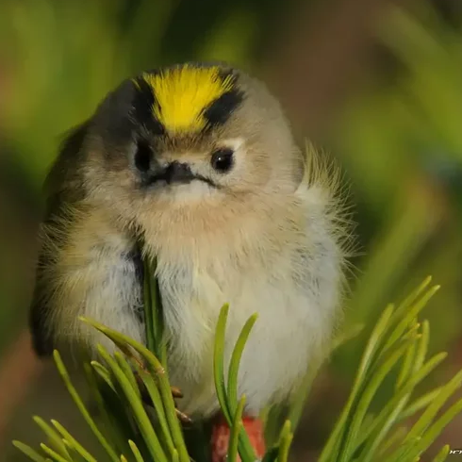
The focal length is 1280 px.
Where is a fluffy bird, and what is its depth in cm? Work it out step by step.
Location: (194, 230)
Endpoints: (104, 100), (296, 383)
Size in the image = sqrt((296 - 104)**2 + (383 - 100)**2) = 342 px
Real size ~ 5.4 cm
Depth = focal length * real size / size in the image = 1280 * 5.4 / 342 = 20.2 cm
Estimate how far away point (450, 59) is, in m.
0.22
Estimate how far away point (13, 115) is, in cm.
21.7
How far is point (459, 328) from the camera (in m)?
0.20
